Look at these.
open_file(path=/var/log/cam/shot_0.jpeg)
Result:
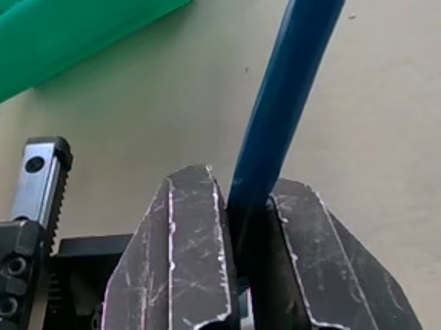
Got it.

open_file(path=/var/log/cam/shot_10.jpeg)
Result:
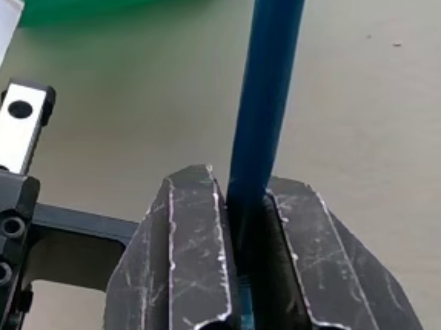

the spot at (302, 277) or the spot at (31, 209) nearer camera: The spot at (302, 277)
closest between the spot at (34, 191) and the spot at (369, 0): The spot at (34, 191)
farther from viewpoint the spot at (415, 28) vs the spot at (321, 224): The spot at (415, 28)
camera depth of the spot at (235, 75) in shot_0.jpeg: 8.3 inches
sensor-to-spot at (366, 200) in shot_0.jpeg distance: 6.6 inches
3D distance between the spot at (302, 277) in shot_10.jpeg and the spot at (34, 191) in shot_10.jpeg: 2.8 inches
